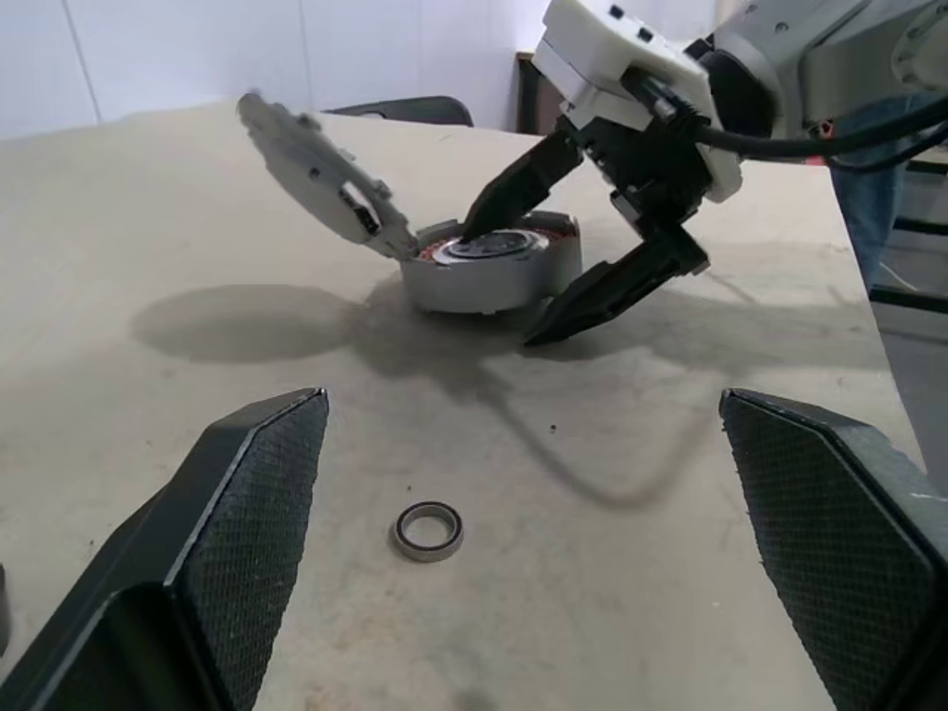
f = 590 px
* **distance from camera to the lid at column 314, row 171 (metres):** 0.221
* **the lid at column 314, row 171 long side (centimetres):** 9.5
